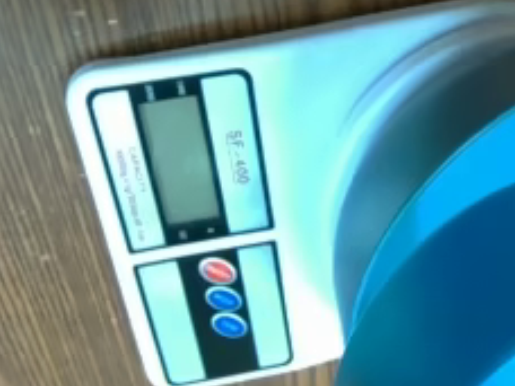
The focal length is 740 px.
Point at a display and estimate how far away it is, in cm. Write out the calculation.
Location: (179, 152)
Edge pixels: (152, 166), (207, 154)
Apparent size = √((207 − 152)² + (166 − 154)²) = 56 px
Real size ≈ 2.0 cm
Depth = focal length × real size / apparent size = 740 × 2.0 / 56 = 26.4 cm
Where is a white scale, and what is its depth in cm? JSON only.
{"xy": [265, 141], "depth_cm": 26.9}
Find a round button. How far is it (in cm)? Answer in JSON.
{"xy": [229, 326], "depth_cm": 30.9}
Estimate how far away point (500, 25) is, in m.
0.266
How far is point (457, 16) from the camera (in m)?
0.268
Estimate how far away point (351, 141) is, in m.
0.265
